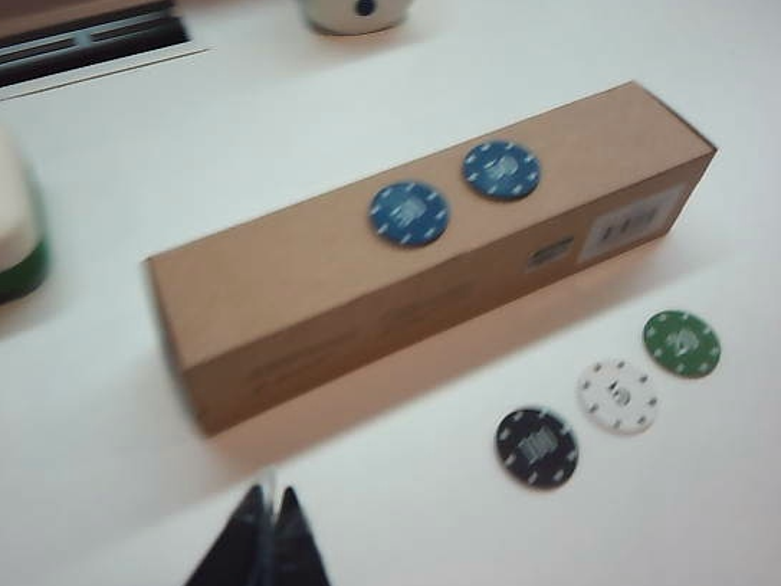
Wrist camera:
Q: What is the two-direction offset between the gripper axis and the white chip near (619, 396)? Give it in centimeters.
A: 15.2 centimeters right, then 14.6 centimeters down
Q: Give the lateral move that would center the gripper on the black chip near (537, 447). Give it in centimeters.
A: 10.7 centimeters right
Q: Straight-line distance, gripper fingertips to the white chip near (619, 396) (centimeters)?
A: 28.5 centimeters
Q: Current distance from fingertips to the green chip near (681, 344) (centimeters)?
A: 32.0 centimeters
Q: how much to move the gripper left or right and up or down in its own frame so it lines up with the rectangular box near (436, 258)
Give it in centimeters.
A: 5.6 centimeters right, then 7.1 centimeters down
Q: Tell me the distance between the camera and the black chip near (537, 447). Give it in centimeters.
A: 31.8 centimeters
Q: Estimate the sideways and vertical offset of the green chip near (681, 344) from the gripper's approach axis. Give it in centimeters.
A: 19.2 centimeters right, then 13.3 centimeters down
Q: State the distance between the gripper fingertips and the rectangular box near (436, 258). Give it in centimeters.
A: 22.0 centimeters
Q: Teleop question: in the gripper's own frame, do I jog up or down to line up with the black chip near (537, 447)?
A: down
